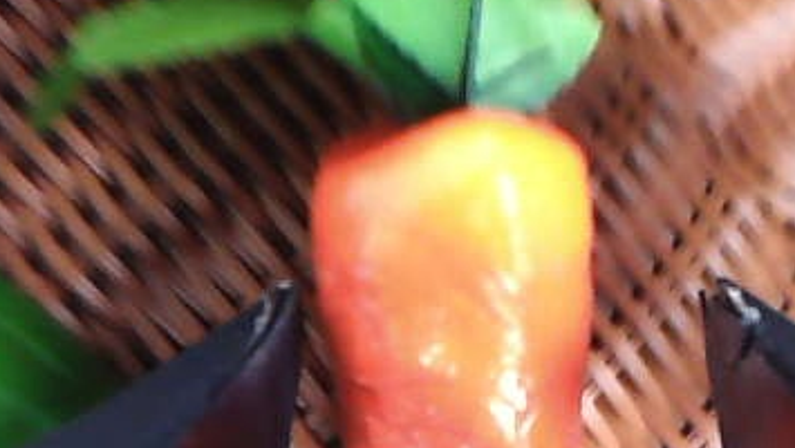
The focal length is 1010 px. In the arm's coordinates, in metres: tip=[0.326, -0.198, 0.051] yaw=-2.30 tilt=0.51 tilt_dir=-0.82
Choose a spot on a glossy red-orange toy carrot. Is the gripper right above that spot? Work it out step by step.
Glossy red-orange toy carrot: at (451, 355)
Spot straight below the gripper: (506, 316)
Offset right in the picture ≈ -0.007 m
Offset up in the picture ≈ -0.004 m
Picture right, in the arm's axes = (cos(yaw), sin(yaw)) = (cos(-2.30), sin(-2.30)) = (-0.666, -0.746)
Picture up, in the arm's axes = (-sin(yaw), cos(yaw)) = (0.746, -0.666)
Move = offset right × picture right + offset up × picture up = -0.007 × (-0.666, -0.746) + (-0.004) × (0.746, -0.666) = (0.002, 0.008) m
New position = tip + move = (0.326, -0.198) + (0.002, 0.008) = (0.328, -0.190) m
Distance to move = √(0.002² + 0.008²) = 0.008 m
Lined up (within 0.02 m)? 0.008 < 0.02, so yes
